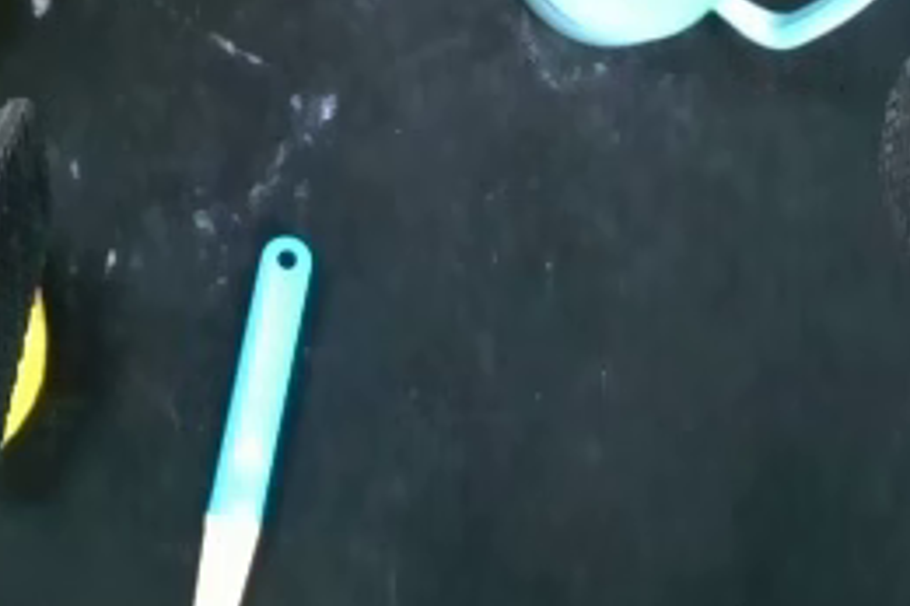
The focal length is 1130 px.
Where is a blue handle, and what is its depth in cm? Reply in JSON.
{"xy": [281, 271], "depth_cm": 31.4}
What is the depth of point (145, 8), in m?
0.34
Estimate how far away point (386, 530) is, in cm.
31.7
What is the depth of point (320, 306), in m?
0.33
